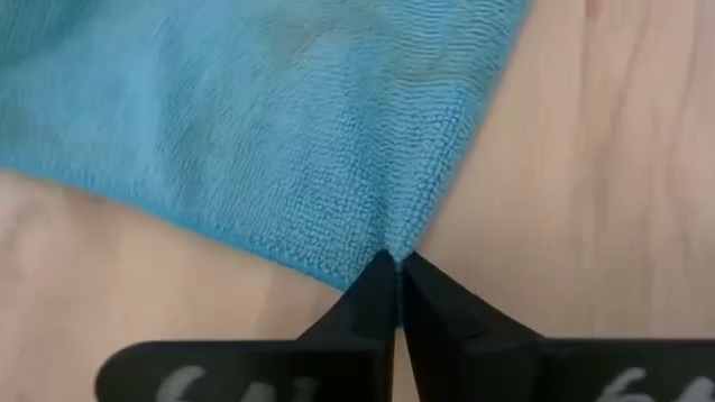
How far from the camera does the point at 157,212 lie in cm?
11.8

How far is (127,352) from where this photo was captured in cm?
3.5

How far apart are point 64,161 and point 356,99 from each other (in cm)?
10.4

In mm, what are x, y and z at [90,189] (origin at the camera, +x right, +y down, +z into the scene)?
(-90, -4, 123)

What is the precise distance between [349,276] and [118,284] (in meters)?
0.081

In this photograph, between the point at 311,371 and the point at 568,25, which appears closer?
the point at 311,371

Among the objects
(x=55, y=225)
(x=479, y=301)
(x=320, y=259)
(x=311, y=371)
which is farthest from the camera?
(x=55, y=225)

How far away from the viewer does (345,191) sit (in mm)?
111

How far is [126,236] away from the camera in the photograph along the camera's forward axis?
126 mm

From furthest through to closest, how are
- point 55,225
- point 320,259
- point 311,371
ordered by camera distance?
point 55,225, point 320,259, point 311,371

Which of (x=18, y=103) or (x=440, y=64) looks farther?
(x=18, y=103)

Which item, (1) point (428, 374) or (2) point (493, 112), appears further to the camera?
(2) point (493, 112)

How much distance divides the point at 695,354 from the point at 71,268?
16.2 cm

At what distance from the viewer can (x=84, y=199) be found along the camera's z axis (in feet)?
0.431

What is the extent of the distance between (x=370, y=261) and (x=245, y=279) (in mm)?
45

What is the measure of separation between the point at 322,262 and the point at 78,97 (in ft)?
0.358

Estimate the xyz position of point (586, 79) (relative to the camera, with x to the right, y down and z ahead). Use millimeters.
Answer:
(69, -37, 108)

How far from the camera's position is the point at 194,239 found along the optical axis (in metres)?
0.121

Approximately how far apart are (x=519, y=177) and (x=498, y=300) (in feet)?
0.118

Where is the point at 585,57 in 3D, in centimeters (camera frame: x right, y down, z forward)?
(6.9, -4.4, 10.9)

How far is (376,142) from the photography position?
113mm

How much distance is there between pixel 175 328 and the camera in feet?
0.384

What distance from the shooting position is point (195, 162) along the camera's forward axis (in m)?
0.120
